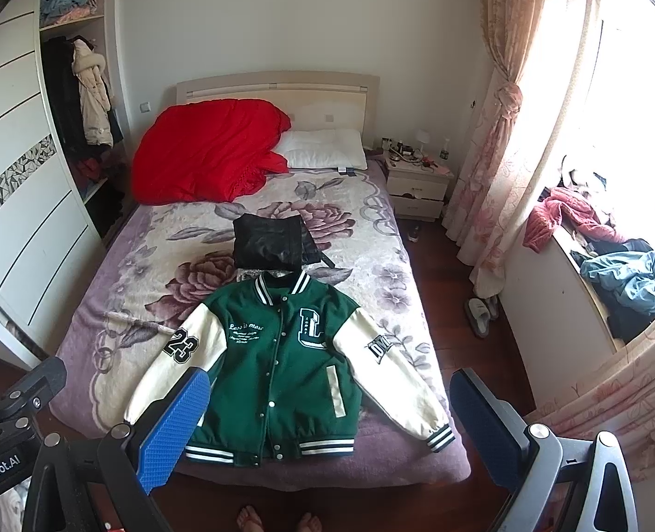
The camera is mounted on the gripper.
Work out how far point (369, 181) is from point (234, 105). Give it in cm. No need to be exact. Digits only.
92
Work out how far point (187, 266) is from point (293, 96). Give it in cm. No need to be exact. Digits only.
130
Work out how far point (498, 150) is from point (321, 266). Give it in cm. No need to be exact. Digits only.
112
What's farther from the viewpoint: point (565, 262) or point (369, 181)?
point (369, 181)
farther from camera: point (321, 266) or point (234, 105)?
point (234, 105)
